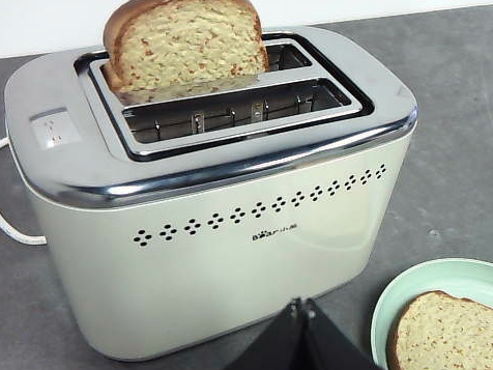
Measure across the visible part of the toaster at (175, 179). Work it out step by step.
Actual size ≈ 24.4 cm
Endpoints: (41, 227), (412, 97)
Size in pixels = √((412 - 41)² + (227 - 97)²) = 393 px
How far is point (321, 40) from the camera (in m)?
0.363
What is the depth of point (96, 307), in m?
0.302
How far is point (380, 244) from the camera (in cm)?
48.1
